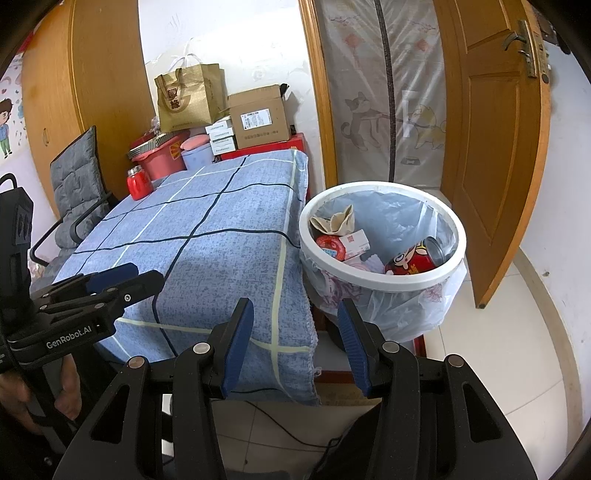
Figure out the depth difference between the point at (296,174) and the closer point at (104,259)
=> 18.9 centimetres
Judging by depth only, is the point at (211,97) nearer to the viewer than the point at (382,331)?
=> no
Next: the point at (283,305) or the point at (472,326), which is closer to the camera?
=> the point at (283,305)
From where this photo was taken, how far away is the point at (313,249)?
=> 27.0 centimetres
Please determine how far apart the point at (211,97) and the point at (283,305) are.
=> 103.2 centimetres
